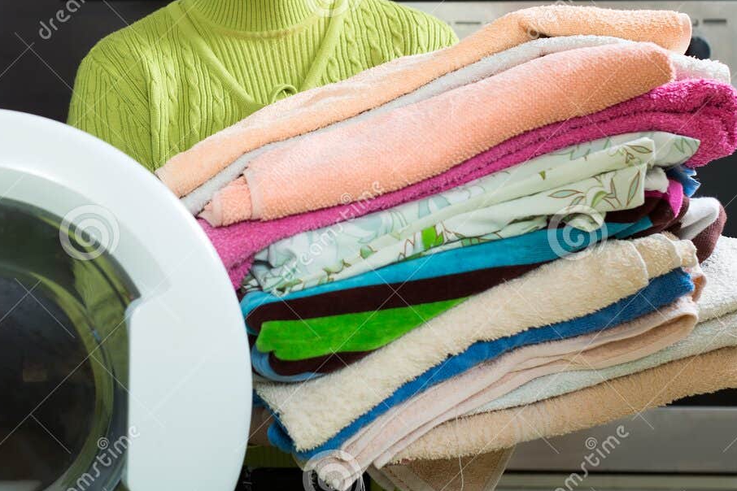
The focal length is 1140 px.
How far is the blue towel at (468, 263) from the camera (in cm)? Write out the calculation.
Edges: (241, 309), (649, 224)
Physical size ~ 27.5 cm
Size in the image = sqrt((649 - 241)**2 + (309 - 224)**2) = 417 px
Distance = focal length * physical size / size in the image = 1140 * 27.5 / 417 = 75.2 cm
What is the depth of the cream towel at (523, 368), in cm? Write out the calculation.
Edges: (336, 454), (696, 305)
Physical size ~ 25.9 cm
Size in the image = sqrt((696 - 336)**2 + (454 - 305)**2) = 390 px
Distance = focal length * physical size / size in the image = 1140 * 25.9 / 390 = 75.7 cm
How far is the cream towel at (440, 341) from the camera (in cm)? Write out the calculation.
Edges: (276, 416), (693, 252)
Physical size ~ 29.4 cm
Size in the image = sqrt((693 - 276)**2 + (416 - 252)**2) = 448 px
Distance = focal length * physical size / size in the image = 1140 * 29.4 / 448 = 74.8 cm
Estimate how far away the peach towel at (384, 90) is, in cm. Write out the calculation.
Edges: (159, 168), (679, 13)
Physical size ~ 39.1 cm
Size in the image = sqrt((679 - 159)**2 + (168 - 13)**2) = 543 px
Distance = focal length * physical size / size in the image = 1140 * 39.1 / 543 = 82.1 cm
